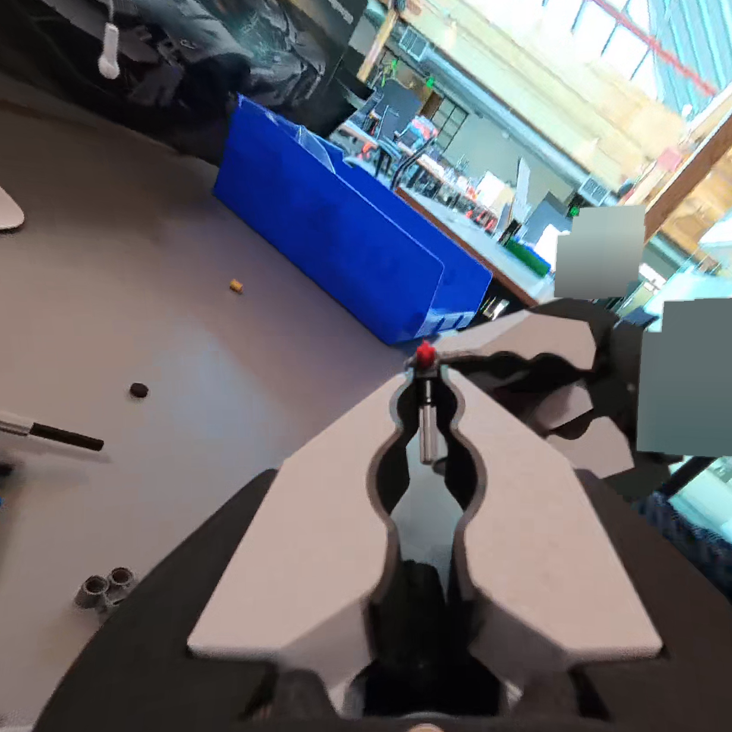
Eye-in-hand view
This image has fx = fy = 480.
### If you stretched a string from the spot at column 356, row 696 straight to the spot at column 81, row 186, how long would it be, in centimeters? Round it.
roughly 42 cm

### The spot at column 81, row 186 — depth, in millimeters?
Roughly 420 mm from the viewpoint.

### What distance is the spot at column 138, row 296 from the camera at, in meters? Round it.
0.34 m, roughly.

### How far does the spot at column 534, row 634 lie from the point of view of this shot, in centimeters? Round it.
It's roughly 6 cm from the lens.

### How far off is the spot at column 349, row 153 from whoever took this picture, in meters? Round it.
Approximately 4.09 m.

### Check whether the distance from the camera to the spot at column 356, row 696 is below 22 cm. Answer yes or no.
Yes

